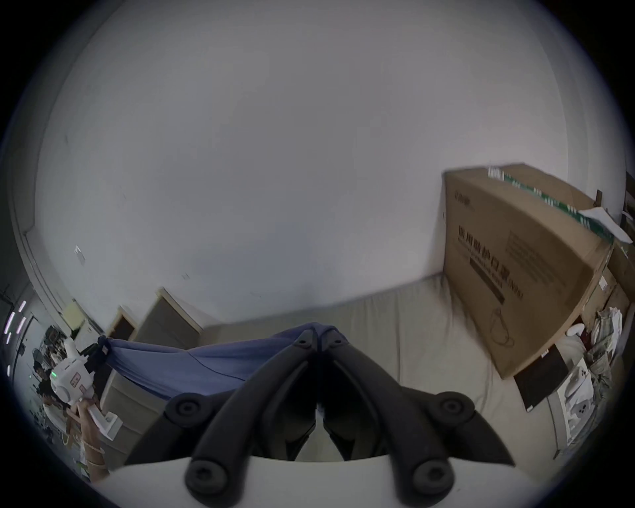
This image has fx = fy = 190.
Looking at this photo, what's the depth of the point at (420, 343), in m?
0.568 metres
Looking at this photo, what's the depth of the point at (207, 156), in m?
0.543 metres
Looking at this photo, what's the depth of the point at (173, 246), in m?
0.733 metres
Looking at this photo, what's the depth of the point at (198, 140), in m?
0.505 metres
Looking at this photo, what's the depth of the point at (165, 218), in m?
0.656 metres
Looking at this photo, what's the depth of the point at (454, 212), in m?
0.587 metres
